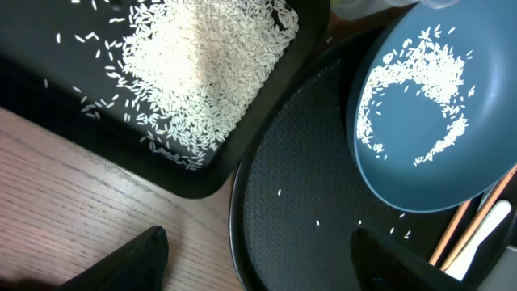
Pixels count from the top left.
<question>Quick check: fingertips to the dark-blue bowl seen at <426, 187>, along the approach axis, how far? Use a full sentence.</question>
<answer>The axial distance from the jaws to the dark-blue bowl seen at <426, 187> is 15.6 centimeters.</answer>
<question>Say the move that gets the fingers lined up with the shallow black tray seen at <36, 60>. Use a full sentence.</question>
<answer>The lateral and vertical move bringing the gripper in line with the shallow black tray seen at <36, 60> is 16.2 centimeters to the left and 4.5 centimeters up.</answer>
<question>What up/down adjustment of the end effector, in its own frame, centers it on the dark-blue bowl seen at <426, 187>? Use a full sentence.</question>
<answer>For the arm to point straight at the dark-blue bowl seen at <426, 187>, its up/down shift in gripper coordinates is 8.7 centimeters down.</answer>
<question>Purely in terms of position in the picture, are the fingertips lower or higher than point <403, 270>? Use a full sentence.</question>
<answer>In the picture, the fingertips appear higher than point <403, 270>.</answer>
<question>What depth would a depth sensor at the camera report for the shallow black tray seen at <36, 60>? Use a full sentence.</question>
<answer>Looking through the camera, the shallow black tray seen at <36, 60> is about 18.9 centimeters away.</answer>
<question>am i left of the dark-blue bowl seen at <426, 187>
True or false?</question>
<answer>True.</answer>
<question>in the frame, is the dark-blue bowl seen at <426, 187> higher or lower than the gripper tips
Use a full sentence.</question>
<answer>The dark-blue bowl seen at <426, 187> is higher in the frame.</answer>
